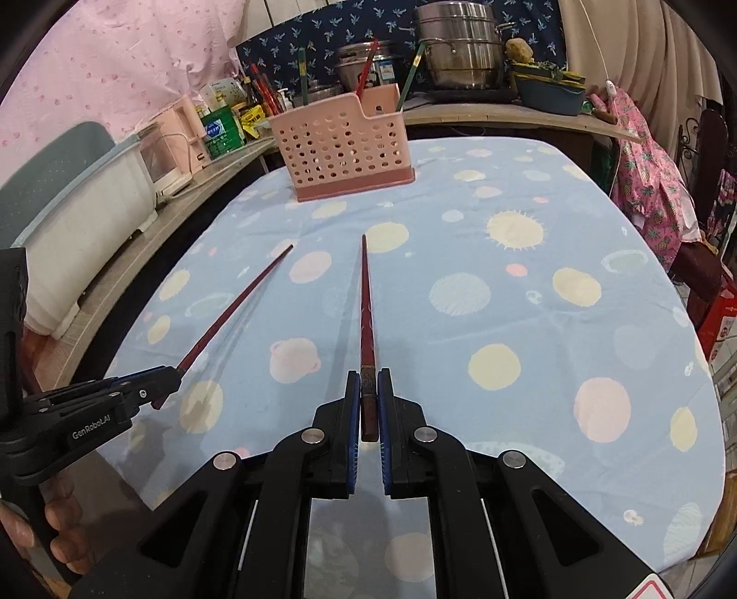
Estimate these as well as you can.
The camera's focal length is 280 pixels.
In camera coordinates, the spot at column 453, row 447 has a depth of 0.07 meters.
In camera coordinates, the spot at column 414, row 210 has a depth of 0.32 meters.
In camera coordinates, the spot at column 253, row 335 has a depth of 0.24 meters.
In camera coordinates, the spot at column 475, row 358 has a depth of 0.18 meters.
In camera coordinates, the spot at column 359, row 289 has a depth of 0.25 meters.
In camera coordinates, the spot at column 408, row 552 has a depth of 0.11 meters.
